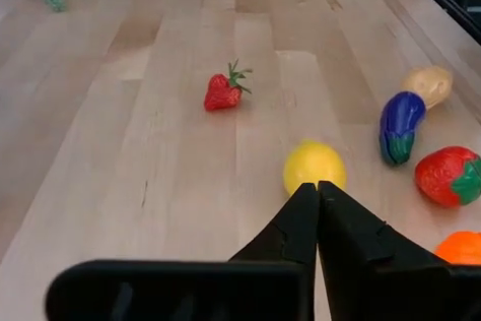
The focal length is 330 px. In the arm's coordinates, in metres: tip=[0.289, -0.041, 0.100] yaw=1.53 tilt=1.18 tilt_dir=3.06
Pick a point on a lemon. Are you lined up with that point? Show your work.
Lemon: pixel (313, 164)
Where the gripper would land if it went straight down: (283, 319)
Gap right in the image ≈ 0.017 m
Gap up in the image ≈ 0.082 m
Image right, in the arm's axes = (cos(yaw), sin(yaw)) = (cos(1.53), sin(1.53)) = (0.041, 0.999)
Image up, in the arm's axes = (-sin(yaw), cos(yaw)) = (-0.999, 0.041)
Move = gap right * image right + gap up * image up = 0.017 * (0.041, 0.999) + 0.082 * (-0.999, 0.041) = (-0.081, 0.020) m
Target = tip + move = (0.289, -0.041) + (-0.081, 0.020) = (0.208, -0.021) m
Distance to move = sqrt((-0.081)^2 + 0.020^2) = 0.083 m
Lined up (within 0.02 m)? 0.083 >= 0.02, so no
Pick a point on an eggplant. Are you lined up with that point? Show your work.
Eggplant: pixel (403, 113)
Where the gripper would land if it went straight down: (283, 319)
Gap right in the image ≈ 0.099 m
Gap up in the image ≈ 0.152 m
Image right, in the arm's axes = (cos(yaw), sin(yaw)) = (cos(1.53), sin(1.53)) = (0.041, 0.999)
Image up, in the arm's axes = (-sin(yaw), cos(yaw)) = (-0.999, 0.041)
Move = gap right * image right + gap up * image up = 0.099 * (0.041, 0.999) + 0.152 * (-0.999, 0.041) = (-0.148, 0.105) m
Target = tip + move = (0.289, -0.041) + (-0.148, 0.105) = (0.141, 0.064) m
Distance to move = sqrt((-0.148)^2 + 0.105^2) = 0.181 m
Lined up (within 0.02 m)? 0.181 >= 0.02, so no
